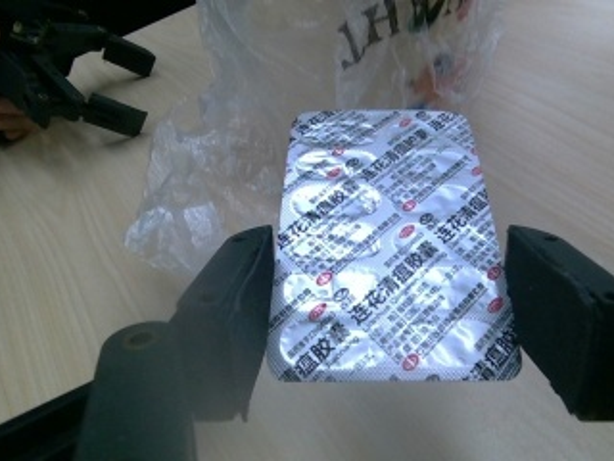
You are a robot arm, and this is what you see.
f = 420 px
Can I get the width of the silver foil blister pack (cm)? Format: JSON
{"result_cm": 5.2}

